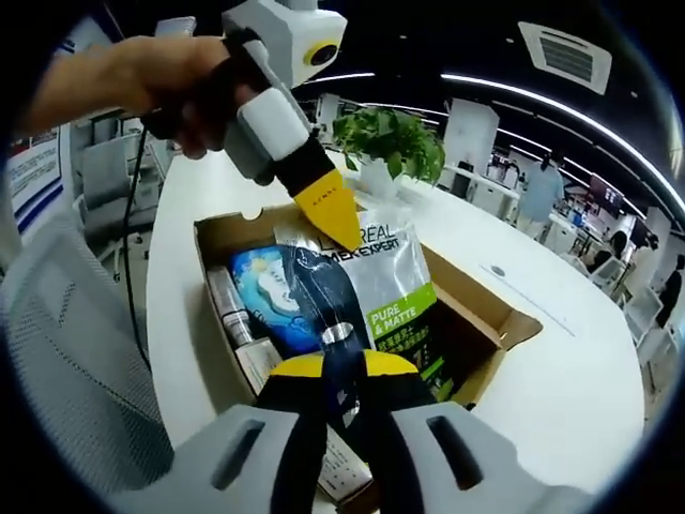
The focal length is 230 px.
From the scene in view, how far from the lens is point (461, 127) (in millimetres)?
4333

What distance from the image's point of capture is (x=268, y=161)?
3.73 inches

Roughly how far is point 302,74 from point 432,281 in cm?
31.1

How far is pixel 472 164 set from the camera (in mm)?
4435

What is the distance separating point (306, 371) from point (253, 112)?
114 mm

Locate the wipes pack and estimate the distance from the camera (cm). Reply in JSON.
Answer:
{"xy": [262, 293], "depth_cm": 22.9}

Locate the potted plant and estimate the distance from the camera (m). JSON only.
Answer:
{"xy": [392, 145], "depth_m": 0.566}

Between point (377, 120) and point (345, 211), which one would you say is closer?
point (345, 211)

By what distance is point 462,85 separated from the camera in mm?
3354

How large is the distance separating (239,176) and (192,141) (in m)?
0.690

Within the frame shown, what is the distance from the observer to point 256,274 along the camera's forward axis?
25.5cm

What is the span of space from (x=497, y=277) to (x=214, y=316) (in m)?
0.503

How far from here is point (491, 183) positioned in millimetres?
2669

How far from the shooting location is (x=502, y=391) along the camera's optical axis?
17.8 cm

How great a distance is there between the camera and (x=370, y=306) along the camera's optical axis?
0.424ft

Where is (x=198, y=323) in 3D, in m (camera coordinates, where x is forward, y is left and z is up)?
(0.205, 0.162, -0.079)

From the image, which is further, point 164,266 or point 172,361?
point 164,266

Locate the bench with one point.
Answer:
(583,375)

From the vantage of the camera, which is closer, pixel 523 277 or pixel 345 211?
pixel 345 211

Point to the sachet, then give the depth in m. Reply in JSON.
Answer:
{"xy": [392, 304], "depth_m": 0.137}

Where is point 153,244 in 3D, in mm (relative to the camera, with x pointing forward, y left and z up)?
(301, 344, 15)
